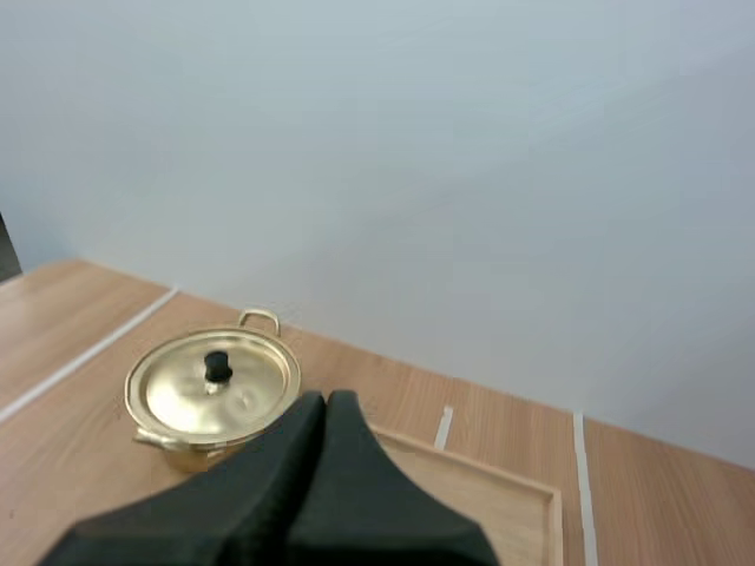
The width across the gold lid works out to 16.5 centimeters.
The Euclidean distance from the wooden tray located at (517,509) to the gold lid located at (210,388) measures 33.0 centimeters.
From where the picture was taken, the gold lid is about 45.1 centimeters away.
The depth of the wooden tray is 45.7 centimeters.
